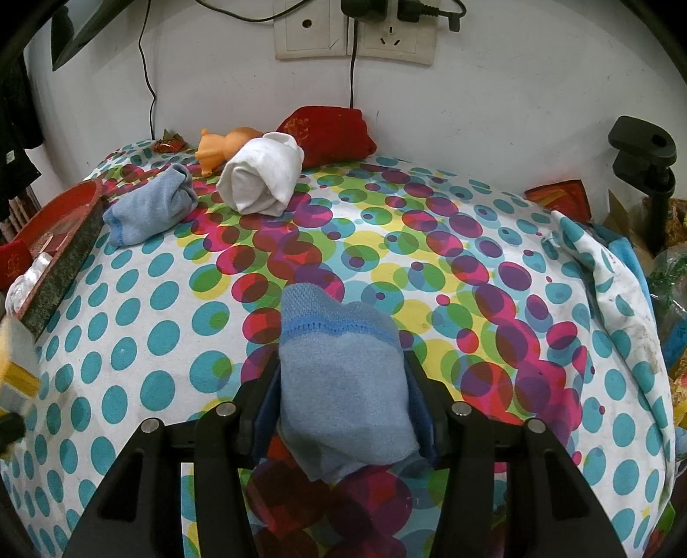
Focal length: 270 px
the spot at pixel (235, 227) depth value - 0.196 meters
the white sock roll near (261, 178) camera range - 0.178 meters
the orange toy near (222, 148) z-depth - 0.237 meters
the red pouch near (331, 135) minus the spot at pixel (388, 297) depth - 0.077 meters
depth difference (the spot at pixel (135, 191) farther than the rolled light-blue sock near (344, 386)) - 0.097 meters
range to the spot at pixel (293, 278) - 0.162 meters
